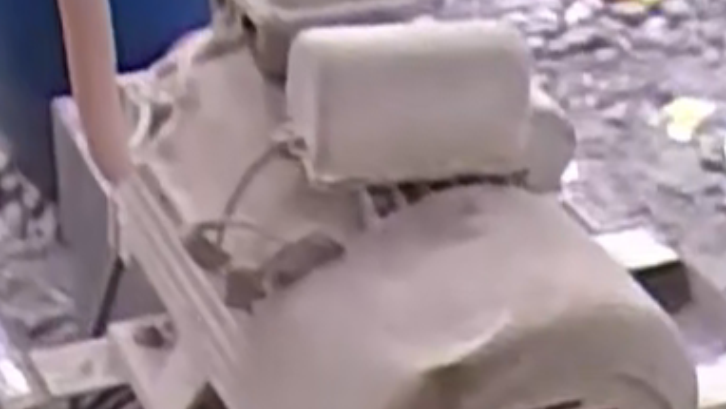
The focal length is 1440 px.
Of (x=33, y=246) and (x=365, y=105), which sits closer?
(x=365, y=105)

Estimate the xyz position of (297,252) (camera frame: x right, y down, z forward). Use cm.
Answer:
(-3.9, 2.8, 85.2)

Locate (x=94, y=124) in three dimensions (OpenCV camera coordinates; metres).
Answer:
(-0.136, -0.040, 0.738)

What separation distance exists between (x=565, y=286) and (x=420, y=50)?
0.559 ft

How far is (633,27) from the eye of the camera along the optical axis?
2.858 m

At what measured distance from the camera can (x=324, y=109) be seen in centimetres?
86.7

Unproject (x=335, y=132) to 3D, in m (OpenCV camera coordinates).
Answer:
(-0.017, -0.043, 0.875)

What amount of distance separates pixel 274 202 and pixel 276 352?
0.304ft

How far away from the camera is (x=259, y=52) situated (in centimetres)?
96.2

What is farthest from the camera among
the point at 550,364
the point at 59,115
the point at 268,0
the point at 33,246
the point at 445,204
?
the point at 33,246

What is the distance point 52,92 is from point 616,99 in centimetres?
111.4

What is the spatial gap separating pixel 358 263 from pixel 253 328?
79 mm

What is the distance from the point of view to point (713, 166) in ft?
8.253

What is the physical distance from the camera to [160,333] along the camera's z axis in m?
1.084

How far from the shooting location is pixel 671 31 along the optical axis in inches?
111.73

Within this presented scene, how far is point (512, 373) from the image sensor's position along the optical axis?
29.52 inches

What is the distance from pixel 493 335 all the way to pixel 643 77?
2.060 meters

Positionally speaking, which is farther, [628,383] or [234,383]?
[234,383]

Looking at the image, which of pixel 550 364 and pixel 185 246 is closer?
pixel 550 364

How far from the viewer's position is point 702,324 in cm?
130.1

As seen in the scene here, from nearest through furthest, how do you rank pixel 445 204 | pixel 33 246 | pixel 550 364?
pixel 550 364 → pixel 445 204 → pixel 33 246

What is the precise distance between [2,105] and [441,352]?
5.756 feet

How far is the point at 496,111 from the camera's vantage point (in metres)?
0.855
